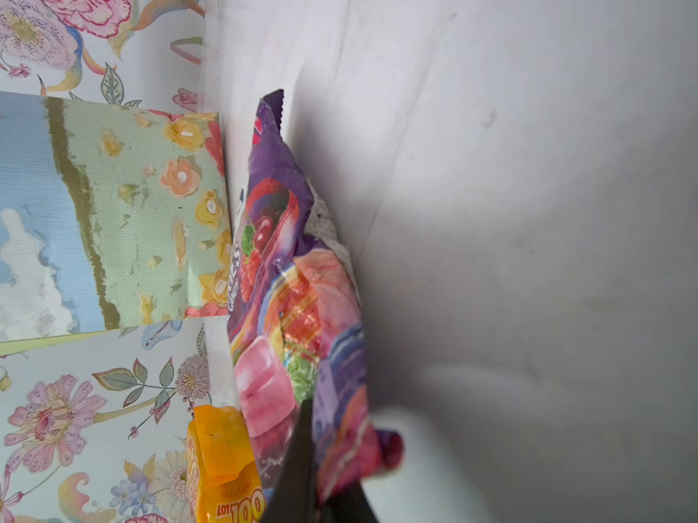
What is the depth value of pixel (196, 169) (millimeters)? 261 millimeters
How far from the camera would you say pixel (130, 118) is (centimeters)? 23.1 centimeters
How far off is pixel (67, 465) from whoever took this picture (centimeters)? 50.4 centimeters
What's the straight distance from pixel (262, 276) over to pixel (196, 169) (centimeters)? 21.1 centimeters
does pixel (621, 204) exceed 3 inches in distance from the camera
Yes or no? no
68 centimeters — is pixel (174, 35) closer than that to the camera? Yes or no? yes
